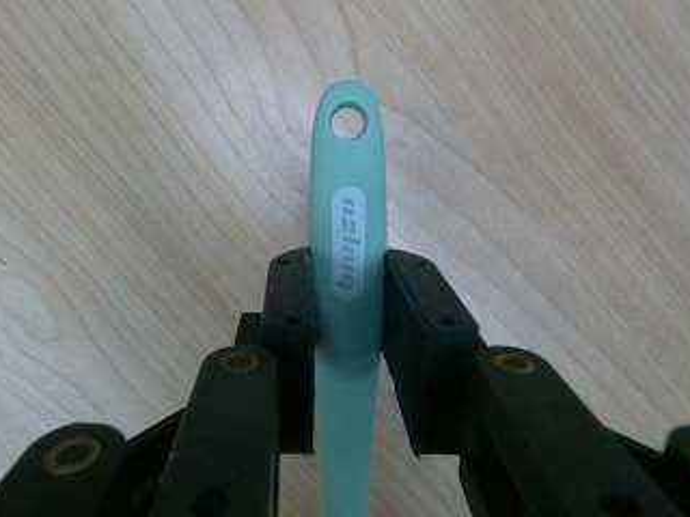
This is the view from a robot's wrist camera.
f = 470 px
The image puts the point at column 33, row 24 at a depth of 13.2 centimetres.
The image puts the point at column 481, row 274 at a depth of 14.4 centimetres.
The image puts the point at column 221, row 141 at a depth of 13.7 centimetres.
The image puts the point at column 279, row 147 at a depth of 13.9 centimetres.
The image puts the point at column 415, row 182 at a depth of 14.3 centimetres.
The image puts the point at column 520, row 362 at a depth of 7.4 centimetres.
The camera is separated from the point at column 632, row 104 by 14.8 centimetres.
